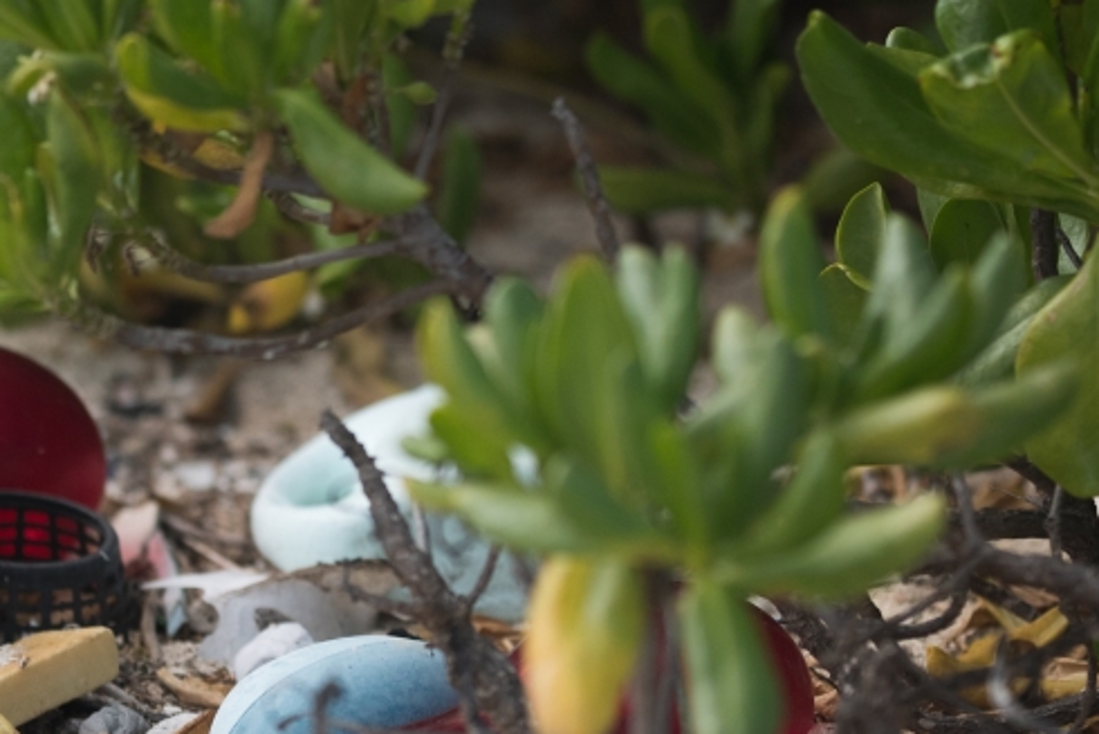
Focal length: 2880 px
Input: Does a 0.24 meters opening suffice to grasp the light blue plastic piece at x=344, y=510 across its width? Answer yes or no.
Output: Yes
